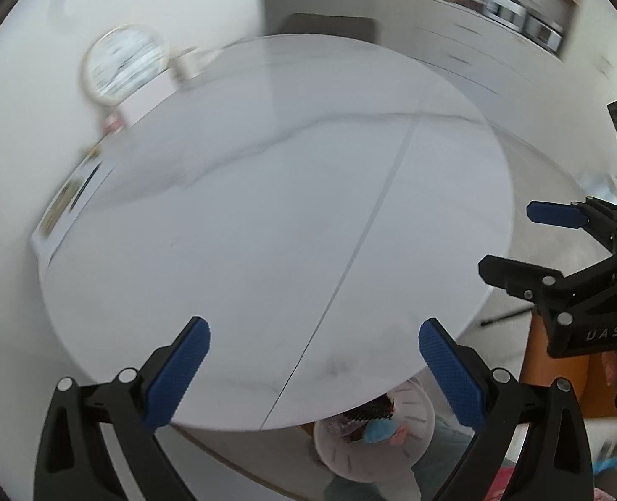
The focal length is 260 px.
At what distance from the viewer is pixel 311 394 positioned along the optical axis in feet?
0.83

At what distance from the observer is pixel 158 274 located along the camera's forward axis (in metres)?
0.32

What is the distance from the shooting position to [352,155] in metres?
0.41

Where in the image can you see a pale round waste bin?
(373,436)

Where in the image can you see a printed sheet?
(67, 200)

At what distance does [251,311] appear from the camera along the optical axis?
300 millimetres

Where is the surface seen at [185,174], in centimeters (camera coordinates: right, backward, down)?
(-21.5, -40.0, -13.3)

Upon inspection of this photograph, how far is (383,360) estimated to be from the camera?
267mm

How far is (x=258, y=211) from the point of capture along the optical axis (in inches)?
14.24

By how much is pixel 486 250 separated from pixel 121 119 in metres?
0.90

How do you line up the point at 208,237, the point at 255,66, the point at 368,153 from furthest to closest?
the point at 255,66
the point at 368,153
the point at 208,237

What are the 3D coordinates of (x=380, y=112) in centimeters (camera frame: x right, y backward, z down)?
(14.8, -47.1, -28.9)

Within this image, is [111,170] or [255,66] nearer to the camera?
[111,170]

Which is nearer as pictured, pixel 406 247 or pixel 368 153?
pixel 406 247

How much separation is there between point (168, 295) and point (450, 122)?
63.4cm

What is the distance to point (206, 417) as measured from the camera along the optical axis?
0.24m

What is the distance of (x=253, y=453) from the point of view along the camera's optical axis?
0.80 meters

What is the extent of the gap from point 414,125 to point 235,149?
1.169 ft

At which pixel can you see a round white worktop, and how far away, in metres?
(276, 213), 0.360 metres

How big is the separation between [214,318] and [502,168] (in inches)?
23.16
